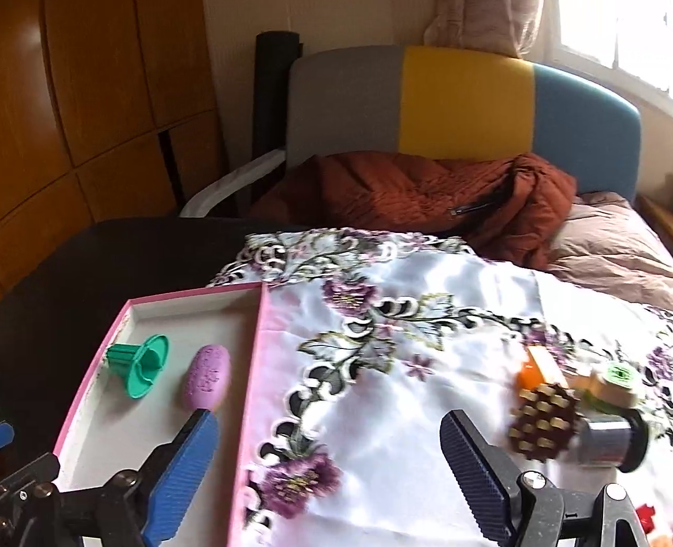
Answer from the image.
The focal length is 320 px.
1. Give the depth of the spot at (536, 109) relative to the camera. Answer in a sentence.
That's 26.6 inches.
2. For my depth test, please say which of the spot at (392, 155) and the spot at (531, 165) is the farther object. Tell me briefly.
Looks like the spot at (392, 155).
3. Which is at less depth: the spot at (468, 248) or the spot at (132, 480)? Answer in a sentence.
I'd say the spot at (132, 480).
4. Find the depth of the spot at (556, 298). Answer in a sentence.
I'd say 13.5 inches.
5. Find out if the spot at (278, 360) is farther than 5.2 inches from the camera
yes
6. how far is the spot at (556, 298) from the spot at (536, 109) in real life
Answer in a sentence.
My estimate is 25.7 inches.
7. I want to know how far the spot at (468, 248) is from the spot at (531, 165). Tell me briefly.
Best guess: 13.5 inches.
